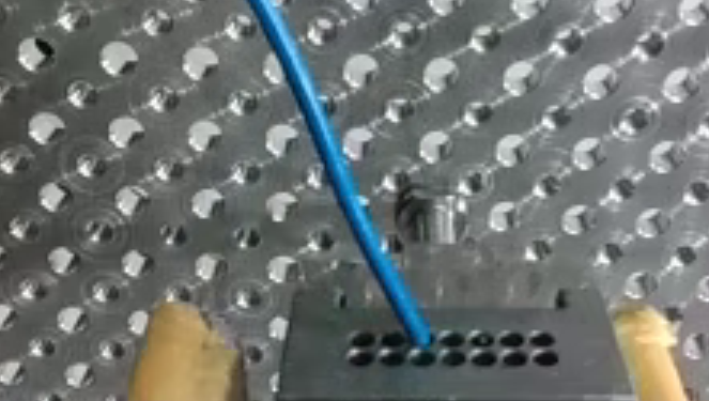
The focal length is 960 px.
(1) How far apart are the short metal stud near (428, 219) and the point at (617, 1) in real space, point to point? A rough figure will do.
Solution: Approx. 7 cm.
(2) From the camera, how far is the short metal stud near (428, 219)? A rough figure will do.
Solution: Approx. 25 cm.
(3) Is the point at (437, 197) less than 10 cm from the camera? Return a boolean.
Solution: False
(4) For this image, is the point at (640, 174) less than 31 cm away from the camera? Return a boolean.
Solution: True
